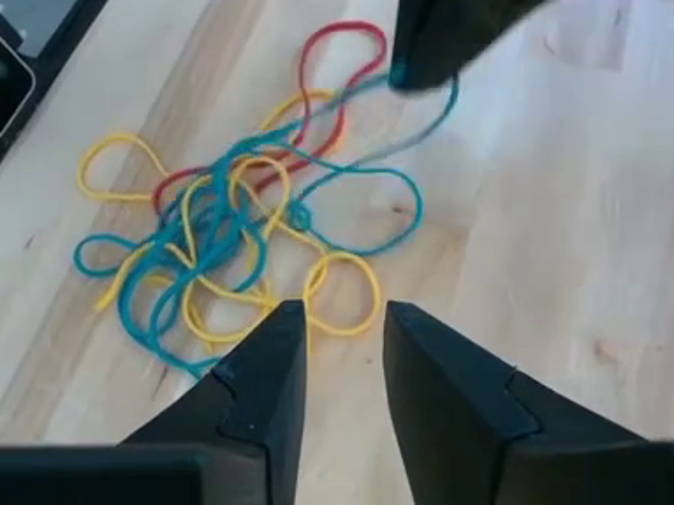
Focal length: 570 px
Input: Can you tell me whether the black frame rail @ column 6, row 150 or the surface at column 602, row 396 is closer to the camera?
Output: the surface at column 602, row 396
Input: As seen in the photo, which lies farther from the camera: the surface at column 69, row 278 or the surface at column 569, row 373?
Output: the surface at column 69, row 278
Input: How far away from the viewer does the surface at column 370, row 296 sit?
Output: about 22.5 centimetres
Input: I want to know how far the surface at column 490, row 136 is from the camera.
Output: about 25.0 centimetres
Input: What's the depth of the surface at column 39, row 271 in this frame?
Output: about 24.6 centimetres
